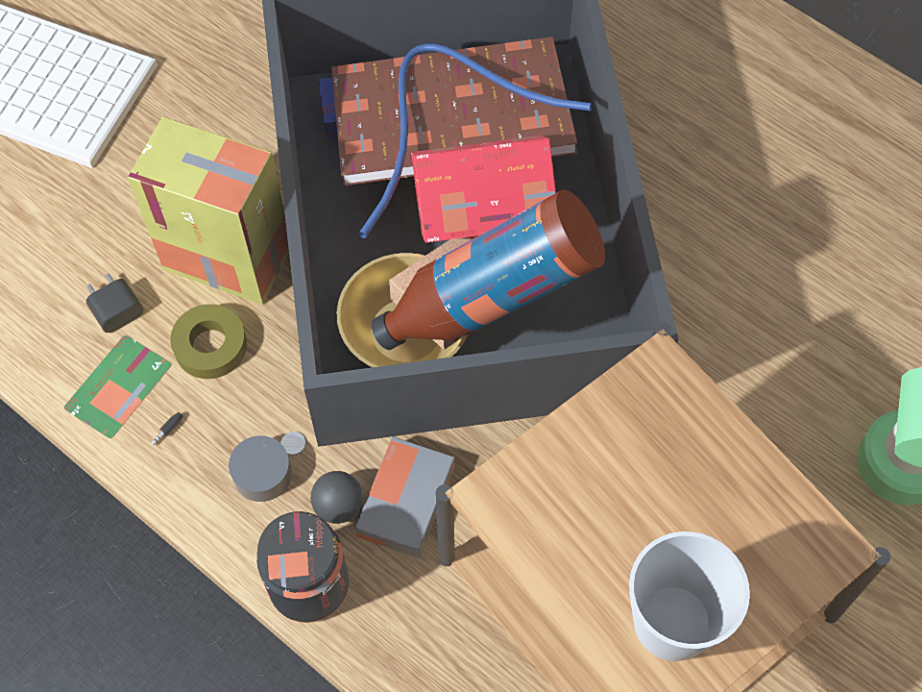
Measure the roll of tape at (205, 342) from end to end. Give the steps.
True span: about 6.4 cm
Endpoints: (174, 356), (242, 326)
Span in pixels = sqrt((242 - 174)^2 + (356 - 326)^2) = 74 px
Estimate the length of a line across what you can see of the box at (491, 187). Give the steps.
True span: about 11.5 cm
Endpoints: (417, 197), (554, 179)
Span in pixels = sqrt((554 - 417)^2 + (197 - 179)^2) = 138 px
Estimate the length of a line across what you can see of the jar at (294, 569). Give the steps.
True span: about 6.4 cm
Endpoints: (262, 580), (342, 553)
Span in pixels = sqrt((342 - 262)^2 + (580 - 553)^2) = 84 px
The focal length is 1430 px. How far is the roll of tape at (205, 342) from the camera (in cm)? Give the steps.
Depth = focal length * true span / span in pixels = 1430 * 6.4 / 74 = 123.7 cm
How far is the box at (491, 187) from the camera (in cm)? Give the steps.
Depth = focal length * true span / span in pixels = 1430 * 11.5 / 138 = 119.2 cm
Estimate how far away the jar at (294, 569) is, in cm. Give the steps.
Depth = focal length * true span / span in pixels = 1430 * 6.4 / 84 = 109.0 cm
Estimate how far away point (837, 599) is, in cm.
111.9
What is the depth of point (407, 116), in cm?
126.6
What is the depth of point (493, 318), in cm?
113.1
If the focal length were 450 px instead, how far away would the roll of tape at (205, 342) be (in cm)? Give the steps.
Depth = focal length * true span / span in pixels = 450 * 6.4 / 74 = 38.9 cm
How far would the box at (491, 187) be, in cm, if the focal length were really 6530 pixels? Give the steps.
Depth = focal length * true span / span in pixels = 6530 * 11.5 / 138 = 544.2 cm
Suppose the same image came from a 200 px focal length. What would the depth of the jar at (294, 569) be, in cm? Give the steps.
Depth = focal length * true span / span in pixels = 200 * 6.4 / 84 = 15.2 cm
